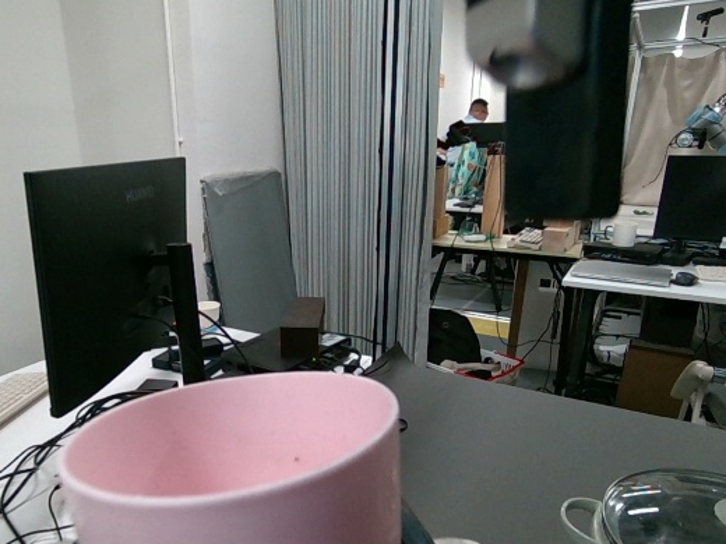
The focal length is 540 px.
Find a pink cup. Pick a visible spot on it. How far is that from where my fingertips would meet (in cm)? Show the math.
Where the fingertips would meet: at (265, 526), depth ≈ 16.4 cm
Pink cup: at (238, 505), depth ≈ 8.8 cm
Forward = object depth - fingertip depth = 8.8 - 16.4 = -7.6 cm
Right of the fingertips ≈ 0.0 cm
Down from the fingertips ≈ -3.2 cm
Distance = √(forward² + right² + down²) = √((-7.6)² + 0.0² + (-3.2)²) = 8.2 cm
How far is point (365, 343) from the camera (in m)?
1.28
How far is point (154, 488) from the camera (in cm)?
13.9
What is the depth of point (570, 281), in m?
1.98
